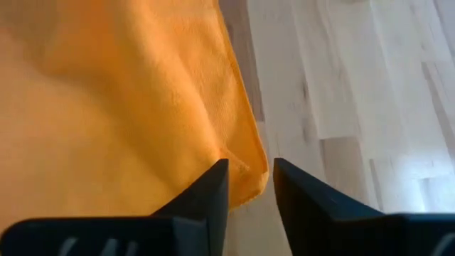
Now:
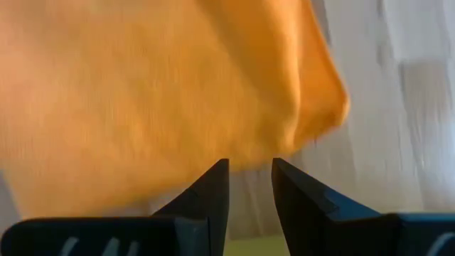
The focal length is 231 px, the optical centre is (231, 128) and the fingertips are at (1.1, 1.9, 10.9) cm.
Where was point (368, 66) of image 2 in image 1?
[295, 140]
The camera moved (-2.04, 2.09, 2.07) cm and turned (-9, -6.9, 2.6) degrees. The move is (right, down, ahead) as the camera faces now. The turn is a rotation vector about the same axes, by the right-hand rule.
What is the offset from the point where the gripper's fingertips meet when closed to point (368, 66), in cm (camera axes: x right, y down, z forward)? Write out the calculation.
In image 1: (295, 140)
Lens distortion: small
Corrected for the turn = (295, 140) rotated by (9, 6.9, -2.6) degrees = (326, 100)
Parallax in x = 326 - 368 = -42 px
Pixels from centre = 326 - 231 = 95 px
Depth = (focal length * move right - pixels from centre * move ahead) / parallax = (231 * (-2.04) - 95 * 2.07) / (-42) = (-471.24 - 196.65) / (-42) = -667.89 / (-42) = 15.9 cm
Right of the camera = (x - centre x) * depth / focal length = (368 - 231) * 15.9 / 231 = 9.4 cm
Down from the camera = (y - centre y) * depth / focal length = (66 - 128) * 15.9 / 231 = -4.3 cm
From the fingertips = (right, down, depth) - fingertips = (9.4, -4.3, 15.9) - (1.1, 1.9, 10.9) = (8.3, -6.2, 5.0) cm
Between the fingers? no
